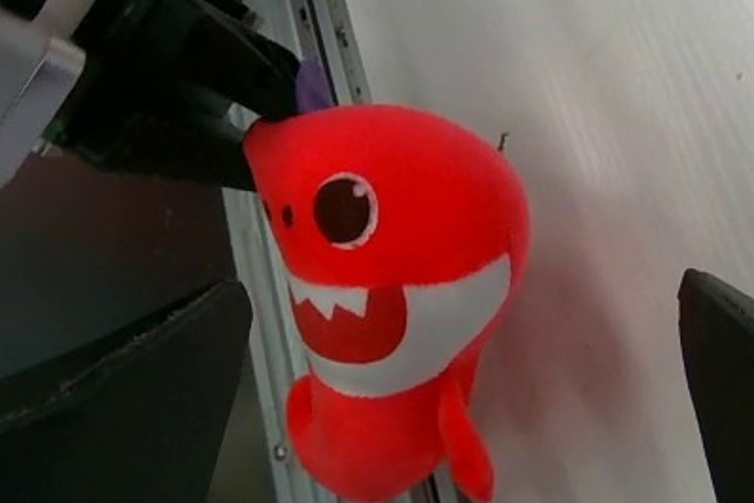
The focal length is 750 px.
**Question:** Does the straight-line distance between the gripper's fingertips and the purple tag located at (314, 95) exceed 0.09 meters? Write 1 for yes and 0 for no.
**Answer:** 1

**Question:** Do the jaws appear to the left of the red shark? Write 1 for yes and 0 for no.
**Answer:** 0

